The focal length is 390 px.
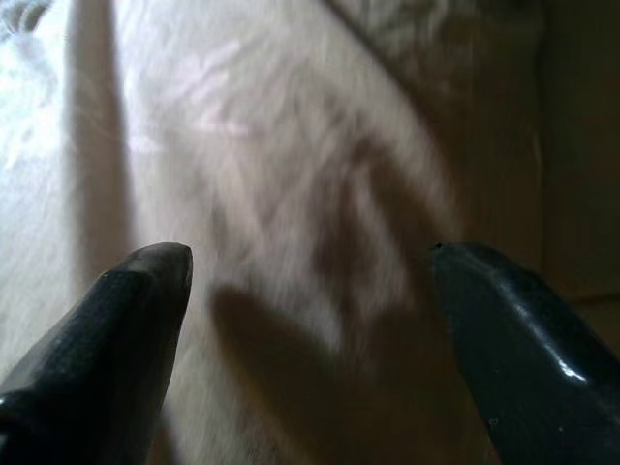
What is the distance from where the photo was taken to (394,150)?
126mm

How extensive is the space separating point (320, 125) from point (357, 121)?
13 mm

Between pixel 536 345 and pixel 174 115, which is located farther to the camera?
pixel 174 115

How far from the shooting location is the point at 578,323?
64 millimetres

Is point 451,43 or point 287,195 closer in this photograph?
point 287,195

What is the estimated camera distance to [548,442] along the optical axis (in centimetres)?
6.1

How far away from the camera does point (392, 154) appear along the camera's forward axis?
12.6 cm

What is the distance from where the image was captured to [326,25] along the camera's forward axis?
14.1 cm

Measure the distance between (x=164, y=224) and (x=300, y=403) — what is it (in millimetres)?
70

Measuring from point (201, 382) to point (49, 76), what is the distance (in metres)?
0.203

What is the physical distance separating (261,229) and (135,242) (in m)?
0.043

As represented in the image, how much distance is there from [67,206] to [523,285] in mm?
148

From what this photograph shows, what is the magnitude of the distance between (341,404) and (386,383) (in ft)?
0.043

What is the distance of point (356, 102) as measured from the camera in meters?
0.131

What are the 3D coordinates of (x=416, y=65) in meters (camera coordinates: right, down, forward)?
(0.040, -0.060, 0.141)

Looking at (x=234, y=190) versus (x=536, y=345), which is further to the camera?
(x=234, y=190)

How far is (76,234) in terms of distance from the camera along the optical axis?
0.433 ft

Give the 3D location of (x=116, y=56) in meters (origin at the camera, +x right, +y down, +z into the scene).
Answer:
(-0.095, -0.085, 0.191)

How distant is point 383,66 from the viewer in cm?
13.6

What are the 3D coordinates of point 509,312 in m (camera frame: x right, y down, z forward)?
(0.036, 0.015, 0.067)

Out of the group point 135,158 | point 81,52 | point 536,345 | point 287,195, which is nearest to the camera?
point 536,345

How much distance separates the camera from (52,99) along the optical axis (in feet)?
0.648

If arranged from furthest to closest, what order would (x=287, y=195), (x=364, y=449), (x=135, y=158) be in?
(x=135, y=158) > (x=287, y=195) > (x=364, y=449)
